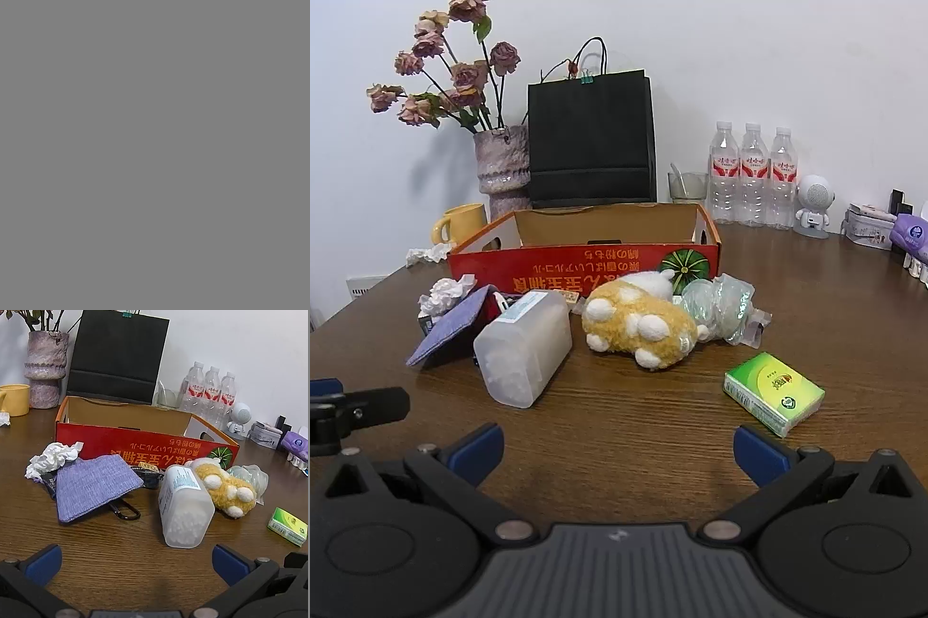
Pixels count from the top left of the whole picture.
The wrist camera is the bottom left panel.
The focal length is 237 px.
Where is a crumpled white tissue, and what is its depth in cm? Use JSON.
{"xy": [53, 461], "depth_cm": 30.9}
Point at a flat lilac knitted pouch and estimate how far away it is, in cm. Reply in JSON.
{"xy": [96, 486], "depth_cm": 26.2}
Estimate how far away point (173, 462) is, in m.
0.405
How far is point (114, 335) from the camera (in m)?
0.563
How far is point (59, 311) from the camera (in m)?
0.574
